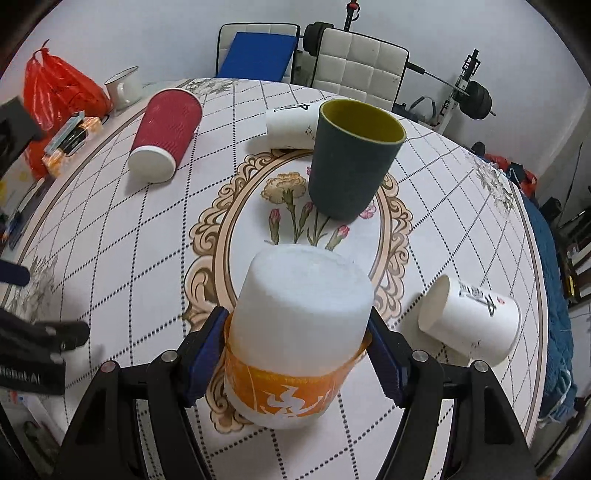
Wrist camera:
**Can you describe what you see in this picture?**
Black gripper jaws surround a white container with an orange band on a round table with a patterned cover, with several cups around it and a barbell in the background.

**Out of the floral oval medallion at pixel [296, 222] and the point at [303, 162], which is closer in? Reply in plain English.**
In this photo, of the floral oval medallion at pixel [296, 222] and the point at [303, 162], the one closer to the camera is the floral oval medallion at pixel [296, 222].

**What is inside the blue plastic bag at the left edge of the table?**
The plastic bag at the left is red, not blue, and I can't tell what is inside it.

**Please estimate how far the round table at pixel [111, 236] lies from the floral oval medallion at pixel [296, 222]. Give it in cm. Reply in plain English.**
The 3D distance between the round table at pixel [111, 236] and the floral oval medallion at pixel [296, 222] comes to 21.4 centimetres.

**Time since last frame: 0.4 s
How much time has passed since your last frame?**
0.4 s have passed since the last frame.

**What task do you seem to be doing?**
I seem to be grasping or releasing a white container with an orange band on the table.

